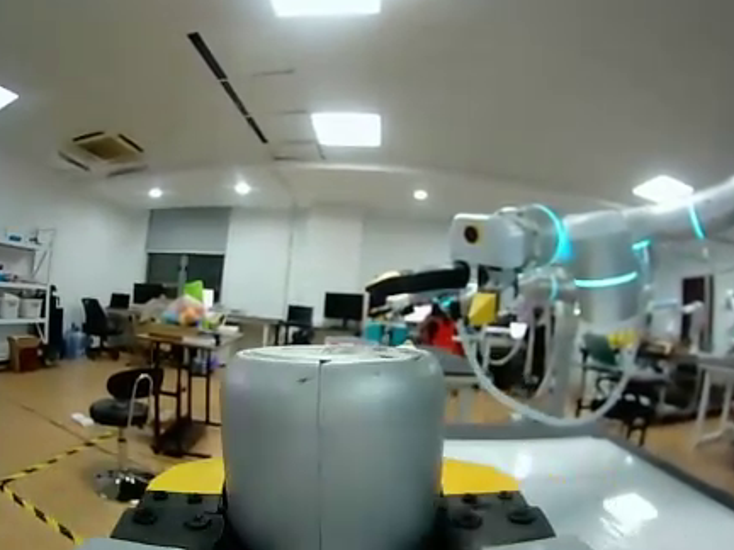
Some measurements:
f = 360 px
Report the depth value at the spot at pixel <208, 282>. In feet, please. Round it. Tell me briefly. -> Estimated at 16 feet.
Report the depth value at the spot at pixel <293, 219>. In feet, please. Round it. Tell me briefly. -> Estimated at 16 feet.
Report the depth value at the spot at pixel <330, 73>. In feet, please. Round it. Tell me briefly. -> Estimated at 8 feet.
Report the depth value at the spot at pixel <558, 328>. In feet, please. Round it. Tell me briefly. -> Estimated at 7 feet.
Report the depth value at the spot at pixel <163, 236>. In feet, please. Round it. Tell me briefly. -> Estimated at 16 feet.
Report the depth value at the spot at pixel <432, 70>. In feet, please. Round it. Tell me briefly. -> Estimated at 7 feet.
